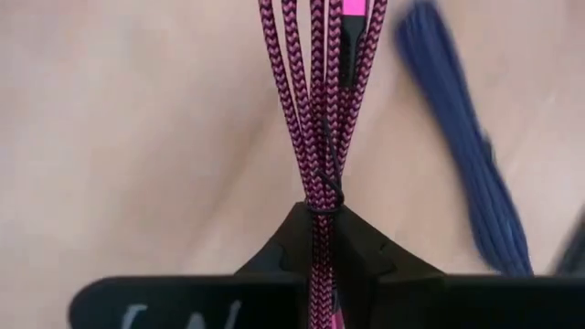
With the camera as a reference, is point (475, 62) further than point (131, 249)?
Yes

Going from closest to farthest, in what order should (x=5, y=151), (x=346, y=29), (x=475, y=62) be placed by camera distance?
1. (x=346, y=29)
2. (x=5, y=151)
3. (x=475, y=62)

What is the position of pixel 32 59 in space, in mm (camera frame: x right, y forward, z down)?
(-114, 127, -46)

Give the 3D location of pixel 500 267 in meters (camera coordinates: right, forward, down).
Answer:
(0.130, 0.186, 0.064)

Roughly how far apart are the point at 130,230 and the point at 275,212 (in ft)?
0.237

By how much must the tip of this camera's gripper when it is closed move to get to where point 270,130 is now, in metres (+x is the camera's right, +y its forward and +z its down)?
(-0.023, 0.044, -0.038)

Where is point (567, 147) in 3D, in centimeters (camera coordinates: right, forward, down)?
(18.3, 19.6, -1.3)

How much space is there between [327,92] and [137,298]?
71 mm

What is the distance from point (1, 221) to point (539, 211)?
0.304 m

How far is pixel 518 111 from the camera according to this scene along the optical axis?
0.605 ft

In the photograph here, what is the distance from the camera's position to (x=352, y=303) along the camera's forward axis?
74 mm

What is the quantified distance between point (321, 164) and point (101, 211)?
0.113 m

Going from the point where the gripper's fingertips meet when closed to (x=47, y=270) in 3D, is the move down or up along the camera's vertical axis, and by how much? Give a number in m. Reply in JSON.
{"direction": "down", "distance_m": 0.030}

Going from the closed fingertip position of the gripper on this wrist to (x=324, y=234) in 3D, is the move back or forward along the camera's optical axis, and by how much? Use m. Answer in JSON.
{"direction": "back", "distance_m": 0.018}

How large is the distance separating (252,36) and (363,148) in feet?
0.271

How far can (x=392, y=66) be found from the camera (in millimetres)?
163

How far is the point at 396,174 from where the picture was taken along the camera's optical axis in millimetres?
172

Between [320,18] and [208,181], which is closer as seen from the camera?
[320,18]

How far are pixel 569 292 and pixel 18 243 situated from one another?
0.615 ft

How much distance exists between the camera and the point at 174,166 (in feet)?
0.475

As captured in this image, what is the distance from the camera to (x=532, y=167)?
0.192 m

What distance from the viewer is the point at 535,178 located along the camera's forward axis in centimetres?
19.3

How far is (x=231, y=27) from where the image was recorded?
143 millimetres

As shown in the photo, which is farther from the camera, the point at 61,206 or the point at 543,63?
the point at 543,63

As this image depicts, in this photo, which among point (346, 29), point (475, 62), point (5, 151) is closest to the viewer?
point (346, 29)

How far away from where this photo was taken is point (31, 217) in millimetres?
133

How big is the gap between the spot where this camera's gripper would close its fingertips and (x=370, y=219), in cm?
7.2
